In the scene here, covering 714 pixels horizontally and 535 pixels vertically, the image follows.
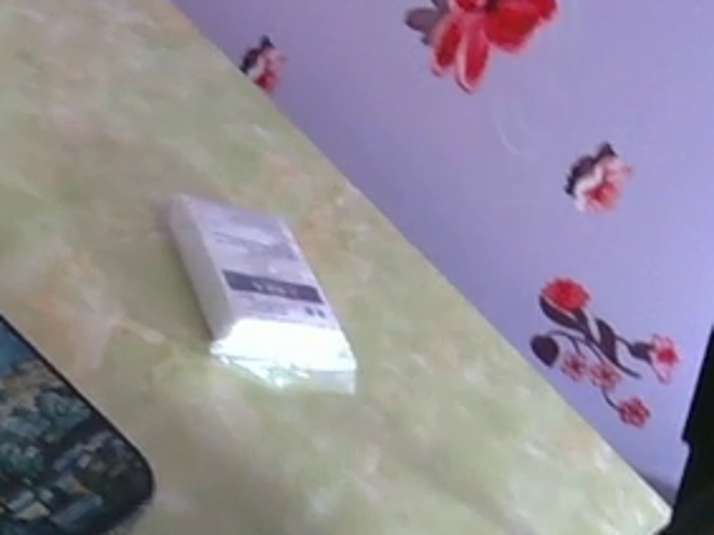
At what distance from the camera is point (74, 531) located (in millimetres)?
246

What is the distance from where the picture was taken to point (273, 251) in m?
0.524

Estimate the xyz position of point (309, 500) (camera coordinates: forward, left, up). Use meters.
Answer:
(0.438, 0.022, -0.105)

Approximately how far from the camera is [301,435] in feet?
1.535

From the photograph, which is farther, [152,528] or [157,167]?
[157,167]

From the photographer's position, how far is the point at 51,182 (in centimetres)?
49.4

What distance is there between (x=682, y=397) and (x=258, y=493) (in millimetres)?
379

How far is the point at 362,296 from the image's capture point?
23.43 inches

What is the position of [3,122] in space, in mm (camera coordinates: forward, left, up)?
(507, 183, 75)

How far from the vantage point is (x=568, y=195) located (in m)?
0.701

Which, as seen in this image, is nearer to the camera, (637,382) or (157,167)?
(157,167)

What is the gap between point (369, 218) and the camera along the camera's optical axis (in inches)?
26.51

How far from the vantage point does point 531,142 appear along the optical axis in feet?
2.317

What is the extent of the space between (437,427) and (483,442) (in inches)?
1.28

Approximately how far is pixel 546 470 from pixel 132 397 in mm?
266

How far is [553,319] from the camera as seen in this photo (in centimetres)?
72.2

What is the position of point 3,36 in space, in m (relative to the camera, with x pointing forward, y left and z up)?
(0.568, 0.204, 0.133)

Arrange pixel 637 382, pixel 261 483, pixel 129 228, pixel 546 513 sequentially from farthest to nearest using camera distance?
pixel 637 382 → pixel 546 513 → pixel 129 228 → pixel 261 483

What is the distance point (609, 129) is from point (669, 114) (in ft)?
0.126

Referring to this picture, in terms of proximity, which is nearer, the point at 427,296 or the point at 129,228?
the point at 129,228

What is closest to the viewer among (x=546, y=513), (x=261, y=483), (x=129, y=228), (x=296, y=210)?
(x=261, y=483)

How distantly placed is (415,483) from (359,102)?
1.153 feet

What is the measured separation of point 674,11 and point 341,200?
0.236 meters
